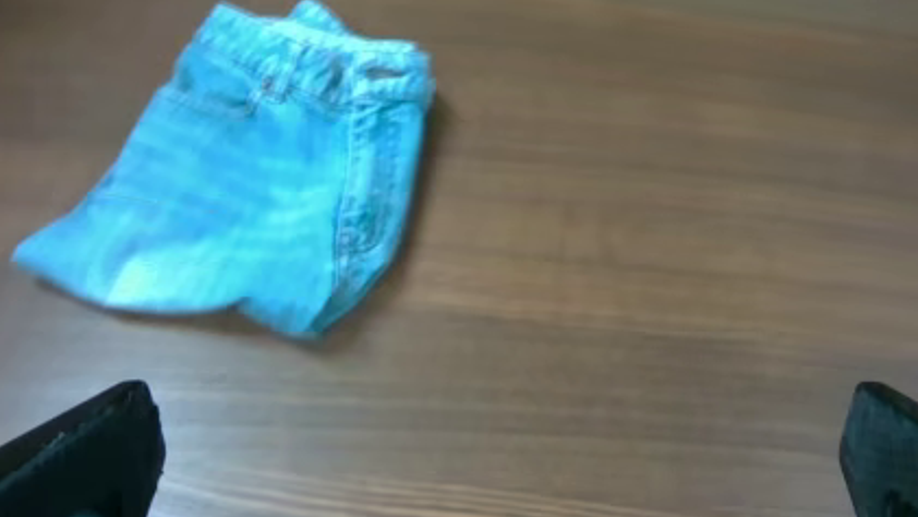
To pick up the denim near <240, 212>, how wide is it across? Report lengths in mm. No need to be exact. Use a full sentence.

To fit around the denim near <240, 212>, the fingers should spread 262 millimetres.

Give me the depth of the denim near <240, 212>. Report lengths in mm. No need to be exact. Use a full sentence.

From the lens, the denim near <240, 212> is about 508 millimetres away.

